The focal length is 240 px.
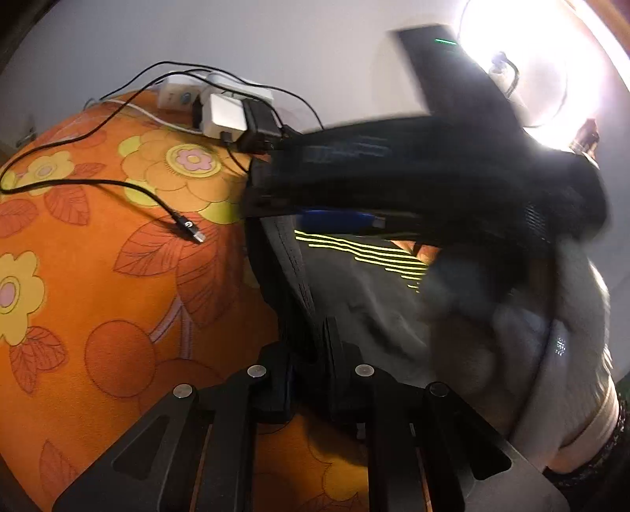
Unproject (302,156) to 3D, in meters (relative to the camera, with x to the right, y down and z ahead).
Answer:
(-0.003, -0.034, 0.073)

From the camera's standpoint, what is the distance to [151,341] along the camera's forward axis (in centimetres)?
10.4

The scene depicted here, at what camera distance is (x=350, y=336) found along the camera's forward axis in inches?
6.78

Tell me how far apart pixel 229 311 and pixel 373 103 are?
34.2 centimetres

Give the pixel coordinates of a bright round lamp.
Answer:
(551, 66)

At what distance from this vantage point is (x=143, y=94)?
0.725ft

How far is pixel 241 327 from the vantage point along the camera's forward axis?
139mm

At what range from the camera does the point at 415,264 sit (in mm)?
303

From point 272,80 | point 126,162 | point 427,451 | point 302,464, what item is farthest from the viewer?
point 272,80

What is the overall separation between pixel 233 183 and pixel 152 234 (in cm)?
10.2

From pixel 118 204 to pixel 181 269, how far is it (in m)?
0.077

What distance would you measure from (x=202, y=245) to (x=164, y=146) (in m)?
0.139

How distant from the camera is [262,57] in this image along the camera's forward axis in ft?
0.812

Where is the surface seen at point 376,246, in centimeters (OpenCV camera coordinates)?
(7.5, -1.9, 27.1)

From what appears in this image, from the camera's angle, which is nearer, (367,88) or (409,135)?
(409,135)

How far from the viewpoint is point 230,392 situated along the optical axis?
2.62 inches

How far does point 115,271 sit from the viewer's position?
0.112 m

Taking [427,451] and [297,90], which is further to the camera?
[297,90]
